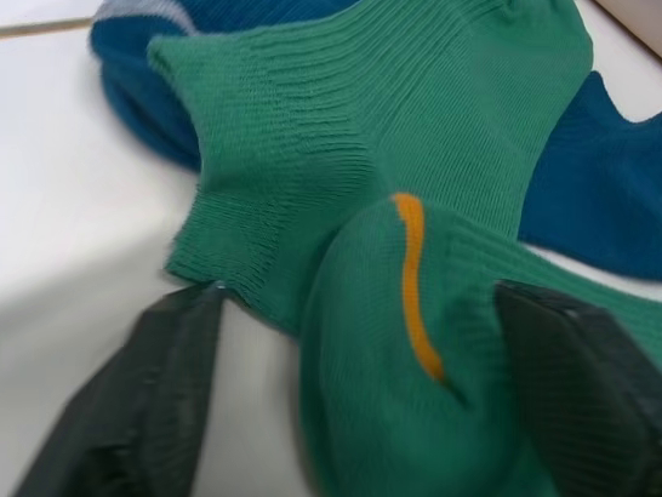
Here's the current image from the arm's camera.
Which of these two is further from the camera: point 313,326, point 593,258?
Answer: point 593,258
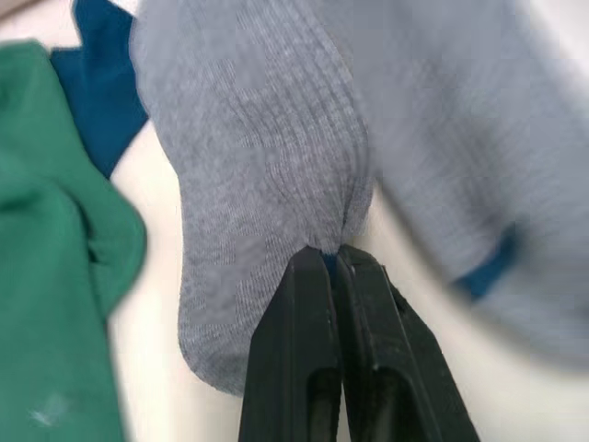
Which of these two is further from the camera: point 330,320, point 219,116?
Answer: point 219,116
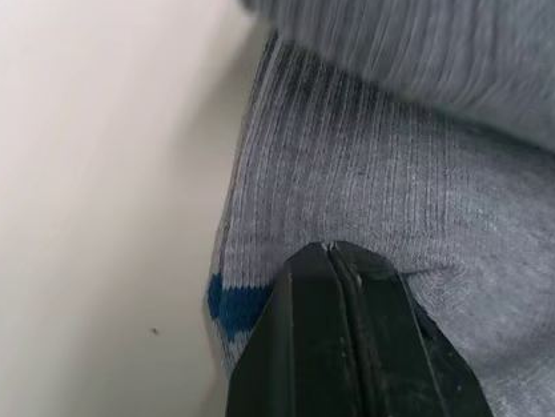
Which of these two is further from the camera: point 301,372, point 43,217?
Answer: point 43,217
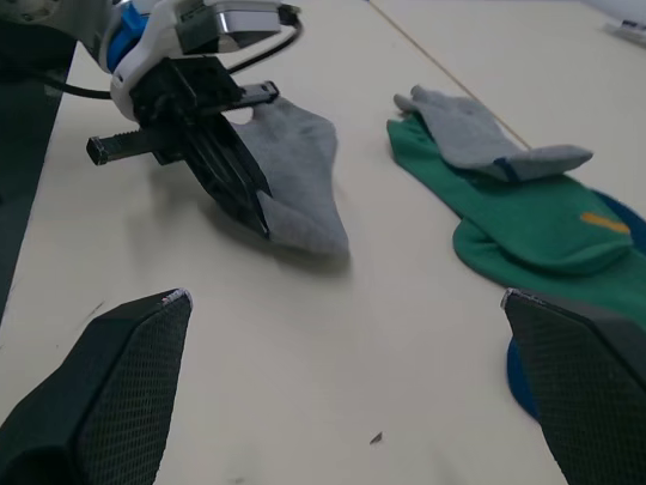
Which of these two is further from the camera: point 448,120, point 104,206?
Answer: point 448,120
